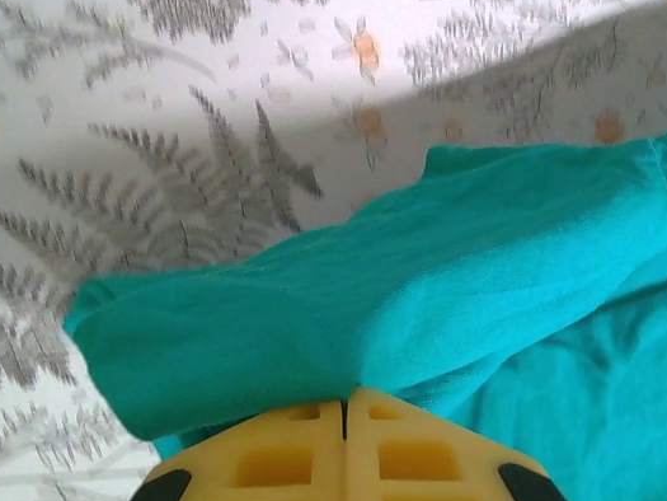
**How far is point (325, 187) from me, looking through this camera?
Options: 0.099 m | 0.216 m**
0.216 m

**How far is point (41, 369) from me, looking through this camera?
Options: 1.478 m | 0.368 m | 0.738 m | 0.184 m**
0.184 m

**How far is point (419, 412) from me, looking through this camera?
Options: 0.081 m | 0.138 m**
0.081 m

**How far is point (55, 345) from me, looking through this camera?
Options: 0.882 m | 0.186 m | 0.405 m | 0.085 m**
0.186 m

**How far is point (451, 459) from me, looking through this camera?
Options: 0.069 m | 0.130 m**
0.069 m

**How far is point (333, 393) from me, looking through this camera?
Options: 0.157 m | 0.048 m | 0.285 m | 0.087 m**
0.087 m

